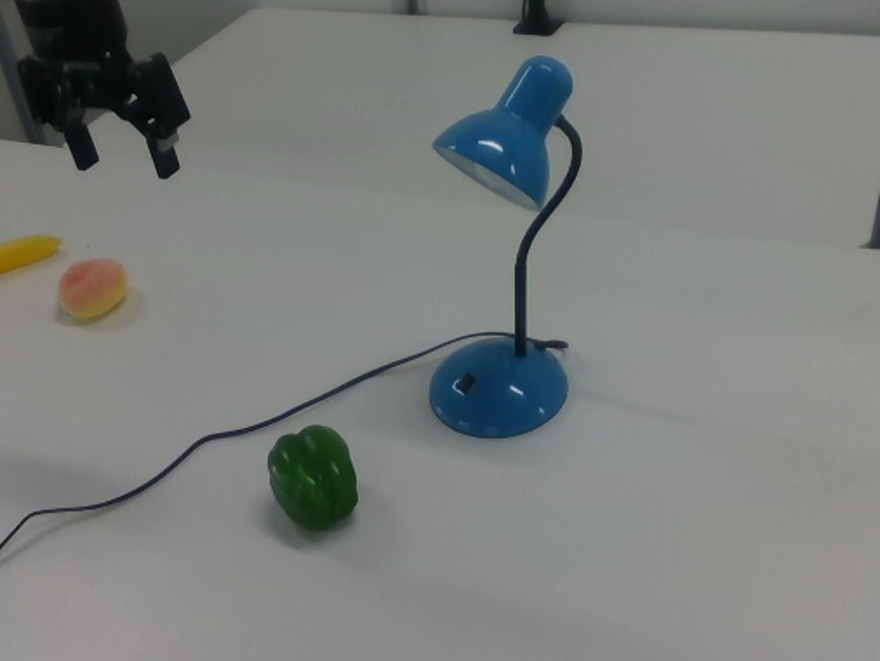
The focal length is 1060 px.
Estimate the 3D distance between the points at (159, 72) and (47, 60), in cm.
8.5
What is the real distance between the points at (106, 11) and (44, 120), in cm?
13.9
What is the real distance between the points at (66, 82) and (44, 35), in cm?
5.3
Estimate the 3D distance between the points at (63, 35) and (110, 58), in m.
0.040
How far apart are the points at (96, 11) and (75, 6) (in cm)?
1.7
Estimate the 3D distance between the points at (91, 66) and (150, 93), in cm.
5.8
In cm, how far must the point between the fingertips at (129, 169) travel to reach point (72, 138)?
5.5
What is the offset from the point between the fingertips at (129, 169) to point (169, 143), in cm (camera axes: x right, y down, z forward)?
4.3, -1.9, -3.8
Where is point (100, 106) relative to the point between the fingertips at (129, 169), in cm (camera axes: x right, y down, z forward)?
-1.3, -4.8, -4.4
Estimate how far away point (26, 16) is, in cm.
80.7
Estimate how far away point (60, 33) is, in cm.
80.5
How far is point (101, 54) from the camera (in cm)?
83.0
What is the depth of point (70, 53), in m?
0.813
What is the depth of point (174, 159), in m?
0.877
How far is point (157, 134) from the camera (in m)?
0.854
